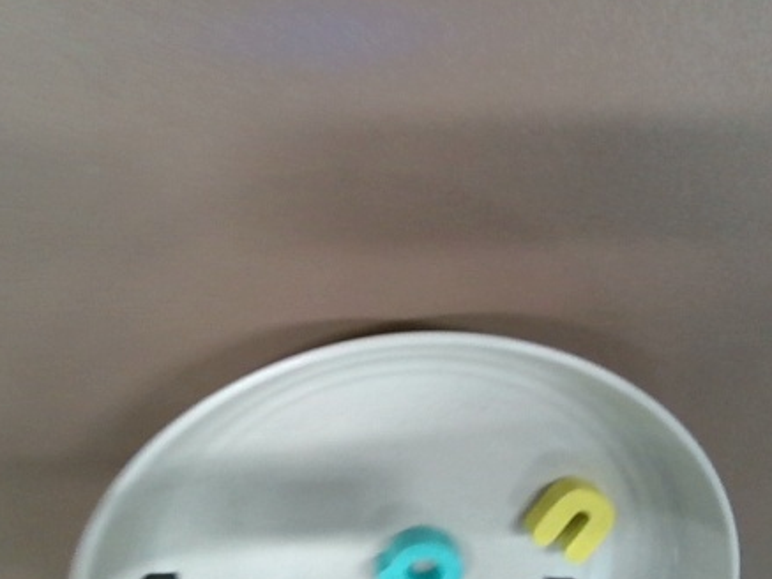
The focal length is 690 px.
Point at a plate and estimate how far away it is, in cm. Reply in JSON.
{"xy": [272, 493], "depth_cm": 20.5}
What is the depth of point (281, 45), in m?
0.164
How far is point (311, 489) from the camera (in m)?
0.207
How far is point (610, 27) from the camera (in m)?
0.170
